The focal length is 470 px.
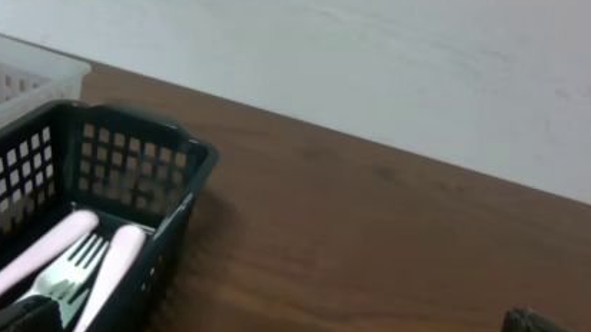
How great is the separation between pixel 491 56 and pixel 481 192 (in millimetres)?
164

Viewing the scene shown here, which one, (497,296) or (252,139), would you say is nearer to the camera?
(497,296)

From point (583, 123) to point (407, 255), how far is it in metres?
0.320

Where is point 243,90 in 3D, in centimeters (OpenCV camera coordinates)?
(-6.7, -9.8, 60.3)

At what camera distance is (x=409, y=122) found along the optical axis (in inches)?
23.64

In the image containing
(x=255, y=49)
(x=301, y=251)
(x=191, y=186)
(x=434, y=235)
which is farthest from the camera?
(x=255, y=49)

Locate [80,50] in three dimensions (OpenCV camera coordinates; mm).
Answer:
(-285, -153, 603)

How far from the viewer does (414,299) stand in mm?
380

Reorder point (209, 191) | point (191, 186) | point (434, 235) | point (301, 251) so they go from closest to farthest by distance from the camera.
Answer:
1. point (191, 186)
2. point (301, 251)
3. point (209, 191)
4. point (434, 235)

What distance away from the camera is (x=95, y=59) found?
60.7 centimetres

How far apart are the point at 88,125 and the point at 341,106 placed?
338 millimetres

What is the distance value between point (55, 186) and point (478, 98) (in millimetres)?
478

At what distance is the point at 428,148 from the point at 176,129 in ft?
1.269

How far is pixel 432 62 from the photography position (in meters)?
0.561

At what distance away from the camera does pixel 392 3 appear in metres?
0.532

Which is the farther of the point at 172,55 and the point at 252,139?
the point at 172,55

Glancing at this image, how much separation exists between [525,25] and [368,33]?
174 mm

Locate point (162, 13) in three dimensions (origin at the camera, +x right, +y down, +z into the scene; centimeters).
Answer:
(-16.4, -18.8, 56.6)

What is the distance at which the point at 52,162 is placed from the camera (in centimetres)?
33.2

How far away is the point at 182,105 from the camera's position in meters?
0.570

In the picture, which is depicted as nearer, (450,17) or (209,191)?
(209,191)

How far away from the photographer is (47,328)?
0.299 feet

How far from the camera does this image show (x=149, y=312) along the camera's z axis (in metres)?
0.299
